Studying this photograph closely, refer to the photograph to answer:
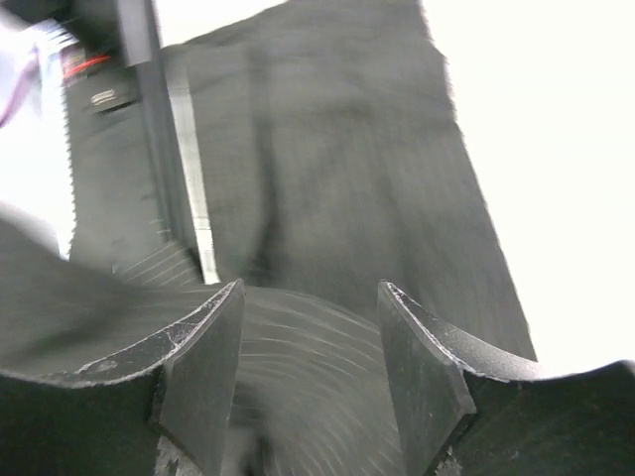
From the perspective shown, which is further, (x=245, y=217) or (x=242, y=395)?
(x=245, y=217)

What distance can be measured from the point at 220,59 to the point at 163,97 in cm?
8.2

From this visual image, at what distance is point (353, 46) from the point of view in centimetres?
40.1

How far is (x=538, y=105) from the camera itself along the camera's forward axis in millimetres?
366

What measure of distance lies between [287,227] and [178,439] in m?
0.318

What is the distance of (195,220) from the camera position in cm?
41.9

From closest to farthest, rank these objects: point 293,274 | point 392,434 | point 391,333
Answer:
point 391,333 → point 392,434 → point 293,274

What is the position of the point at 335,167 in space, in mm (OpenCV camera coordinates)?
(20, -72, 389)

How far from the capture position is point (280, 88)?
1.364 feet

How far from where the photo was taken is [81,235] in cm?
43.9

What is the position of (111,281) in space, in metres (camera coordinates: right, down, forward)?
(-0.223, 0.046, 0.421)

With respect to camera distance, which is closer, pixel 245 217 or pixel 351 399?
pixel 351 399

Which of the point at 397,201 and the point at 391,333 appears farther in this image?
the point at 397,201

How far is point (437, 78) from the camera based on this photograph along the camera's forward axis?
14.85 inches

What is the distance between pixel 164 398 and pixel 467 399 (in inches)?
2.11

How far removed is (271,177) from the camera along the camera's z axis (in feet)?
1.324

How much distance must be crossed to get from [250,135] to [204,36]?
0.146 metres

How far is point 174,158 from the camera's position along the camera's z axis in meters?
0.437

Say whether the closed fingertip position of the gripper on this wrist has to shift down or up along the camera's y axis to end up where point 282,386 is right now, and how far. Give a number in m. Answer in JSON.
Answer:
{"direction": "down", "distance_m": 0.111}

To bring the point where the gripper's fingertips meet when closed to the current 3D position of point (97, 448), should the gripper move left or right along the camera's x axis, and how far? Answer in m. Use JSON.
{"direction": "left", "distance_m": 0.030}

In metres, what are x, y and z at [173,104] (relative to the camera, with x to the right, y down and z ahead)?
(-0.165, -0.156, 0.447)

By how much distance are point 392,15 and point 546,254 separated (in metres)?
0.280

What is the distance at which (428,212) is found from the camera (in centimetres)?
35.9

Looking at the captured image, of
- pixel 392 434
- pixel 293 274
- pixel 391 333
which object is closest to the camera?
pixel 391 333

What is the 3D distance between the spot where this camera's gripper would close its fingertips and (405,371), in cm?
5.2

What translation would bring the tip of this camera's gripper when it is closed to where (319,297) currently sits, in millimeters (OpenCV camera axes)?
(6, 35, 227)

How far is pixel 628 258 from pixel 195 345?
1.265 ft
